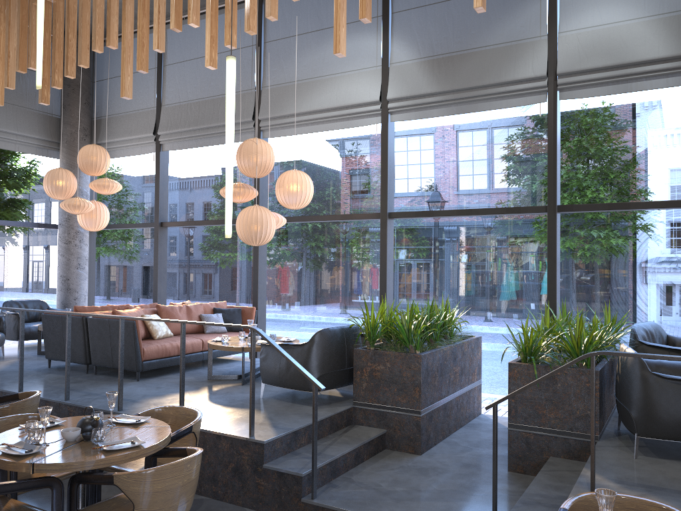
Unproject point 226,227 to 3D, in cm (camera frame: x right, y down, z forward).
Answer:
(-64, -15, 329)

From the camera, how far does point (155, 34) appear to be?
227 inches

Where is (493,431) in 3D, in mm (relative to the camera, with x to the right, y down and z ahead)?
(947, 1087, 3645)

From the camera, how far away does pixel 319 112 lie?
810 cm

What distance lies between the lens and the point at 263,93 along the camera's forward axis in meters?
8.60

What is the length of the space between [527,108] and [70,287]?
25.7 feet

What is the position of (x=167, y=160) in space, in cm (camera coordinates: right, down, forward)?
(-287, -158, 980)

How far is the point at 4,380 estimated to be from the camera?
6689mm

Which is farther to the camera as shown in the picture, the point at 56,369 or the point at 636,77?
the point at 56,369

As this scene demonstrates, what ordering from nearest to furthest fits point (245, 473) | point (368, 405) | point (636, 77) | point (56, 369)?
1. point (245, 473)
2. point (368, 405)
3. point (636, 77)
4. point (56, 369)

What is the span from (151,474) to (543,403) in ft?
10.1

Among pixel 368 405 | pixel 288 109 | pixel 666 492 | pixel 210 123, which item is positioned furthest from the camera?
pixel 210 123

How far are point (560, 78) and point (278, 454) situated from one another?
16.2 feet

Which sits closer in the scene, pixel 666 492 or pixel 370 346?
pixel 666 492

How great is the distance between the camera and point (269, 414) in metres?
5.27

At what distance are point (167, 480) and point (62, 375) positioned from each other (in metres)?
4.44

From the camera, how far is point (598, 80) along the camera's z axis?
6309 mm

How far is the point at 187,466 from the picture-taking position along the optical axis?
3.36 metres

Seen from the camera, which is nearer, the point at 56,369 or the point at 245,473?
the point at 245,473

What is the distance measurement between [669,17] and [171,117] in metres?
7.03

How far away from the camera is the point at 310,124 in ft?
26.9

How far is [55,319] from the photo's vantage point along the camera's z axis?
7.32m

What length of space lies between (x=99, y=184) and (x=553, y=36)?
6.41 meters
